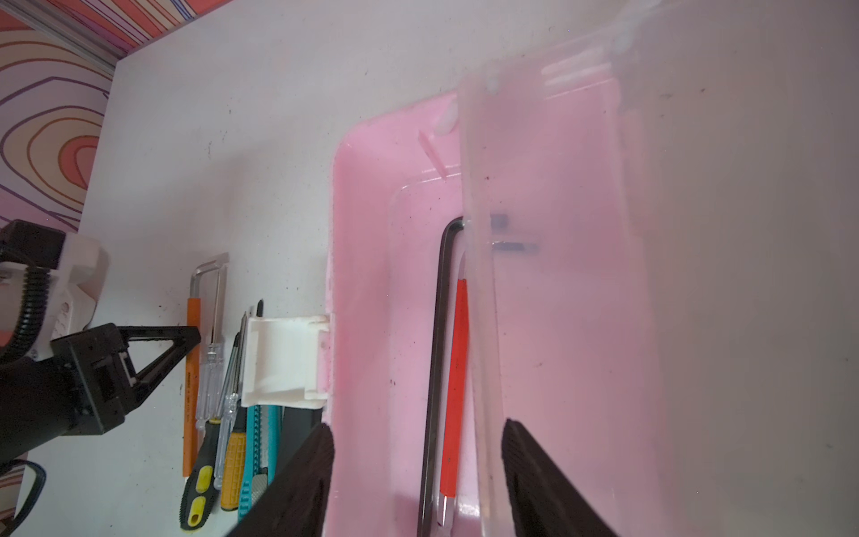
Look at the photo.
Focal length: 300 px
Q: Making a two-panel strip of the black hex key at pixel (436, 348) and the white latch at pixel (283, 358) arranged as they are in the photo, which panel goes on the right, the black hex key at pixel (436, 348) or the white latch at pixel (283, 358)? Return JSON.
A: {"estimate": "the black hex key"}
Q: Would the claim 'the white latch at pixel (283, 358) sits to the left of the black hex key at pixel (436, 348) from the camera's view' be a mistake? Return JSON.
A: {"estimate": "no"}
